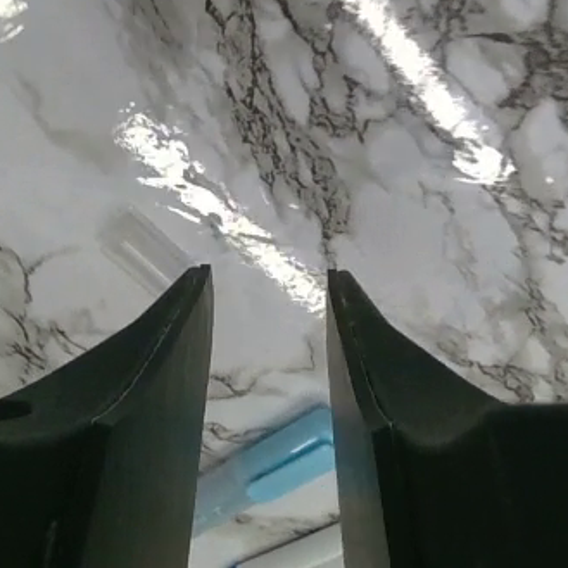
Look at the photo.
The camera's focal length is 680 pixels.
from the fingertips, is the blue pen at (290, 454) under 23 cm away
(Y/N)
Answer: Y
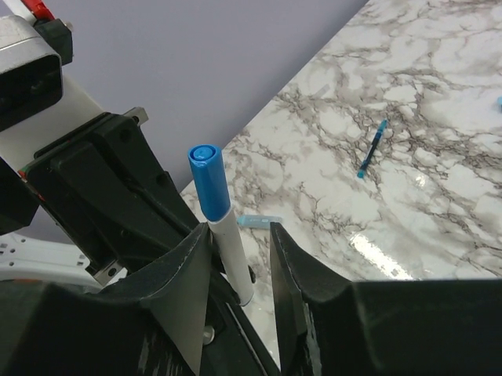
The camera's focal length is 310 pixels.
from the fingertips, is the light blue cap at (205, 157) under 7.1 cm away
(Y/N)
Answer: Y
